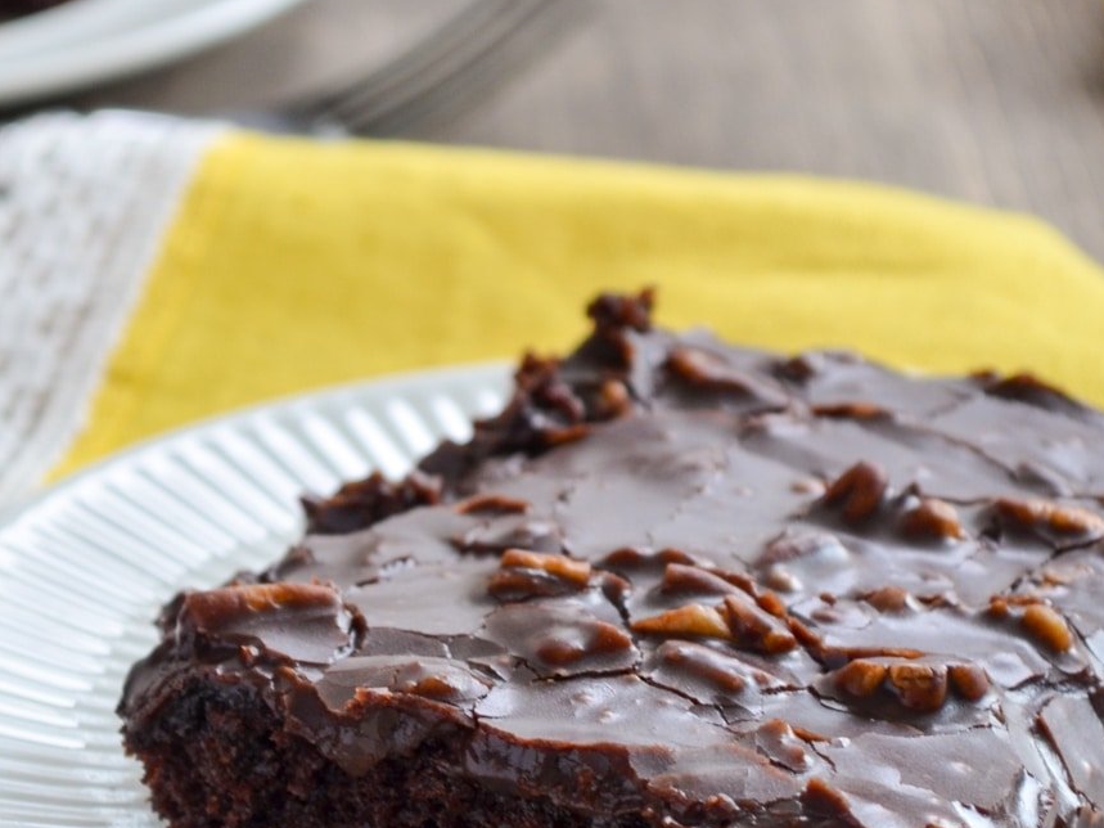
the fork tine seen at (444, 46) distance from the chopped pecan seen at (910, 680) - 9.3 inches
